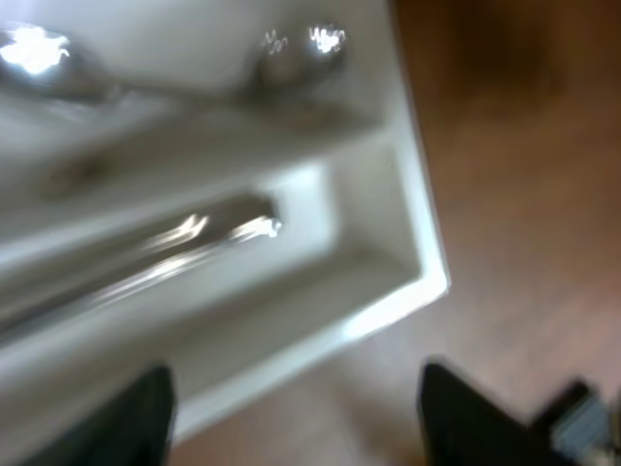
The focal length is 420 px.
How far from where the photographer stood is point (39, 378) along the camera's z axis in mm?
218

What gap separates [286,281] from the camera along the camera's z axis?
284mm

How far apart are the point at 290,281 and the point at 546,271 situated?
290mm

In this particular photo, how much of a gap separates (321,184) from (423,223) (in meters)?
0.074

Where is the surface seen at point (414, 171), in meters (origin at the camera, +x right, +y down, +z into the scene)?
(0.067, -0.040, 0.274)

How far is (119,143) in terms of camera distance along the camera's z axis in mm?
227

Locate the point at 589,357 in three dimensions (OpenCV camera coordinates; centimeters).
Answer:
(31.7, 14.2, 48.0)

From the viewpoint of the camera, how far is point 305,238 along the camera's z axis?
290mm

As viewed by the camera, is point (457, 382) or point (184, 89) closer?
point (457, 382)

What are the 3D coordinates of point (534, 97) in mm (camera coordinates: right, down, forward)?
(211, -128, 399)

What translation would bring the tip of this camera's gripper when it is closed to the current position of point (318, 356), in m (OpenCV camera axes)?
(0.008, 0.037, 0.148)

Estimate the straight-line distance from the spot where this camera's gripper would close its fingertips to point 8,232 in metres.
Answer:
0.164

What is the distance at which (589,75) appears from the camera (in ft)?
1.442

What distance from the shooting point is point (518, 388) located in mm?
422

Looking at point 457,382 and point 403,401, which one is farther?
point 403,401

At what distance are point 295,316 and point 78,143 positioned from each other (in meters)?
0.159

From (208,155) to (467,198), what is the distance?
0.229m

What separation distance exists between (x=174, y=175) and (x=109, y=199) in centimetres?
3.8

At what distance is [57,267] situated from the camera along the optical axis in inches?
8.53

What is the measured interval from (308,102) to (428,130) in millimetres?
123

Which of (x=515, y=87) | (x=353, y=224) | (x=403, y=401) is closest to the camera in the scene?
(x=353, y=224)

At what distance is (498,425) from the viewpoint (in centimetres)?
6.4

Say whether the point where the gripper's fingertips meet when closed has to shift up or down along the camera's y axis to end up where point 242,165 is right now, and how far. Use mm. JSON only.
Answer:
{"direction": "up", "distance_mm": 72}

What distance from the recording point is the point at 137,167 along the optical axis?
0.763 feet

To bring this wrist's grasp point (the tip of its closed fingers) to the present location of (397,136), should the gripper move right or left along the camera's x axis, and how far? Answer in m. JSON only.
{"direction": "right", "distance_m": 0.058}

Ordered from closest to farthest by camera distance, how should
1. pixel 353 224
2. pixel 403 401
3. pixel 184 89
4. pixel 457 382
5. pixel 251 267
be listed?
1. pixel 457 382
2. pixel 184 89
3. pixel 251 267
4. pixel 353 224
5. pixel 403 401

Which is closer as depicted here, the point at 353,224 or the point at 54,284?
the point at 54,284
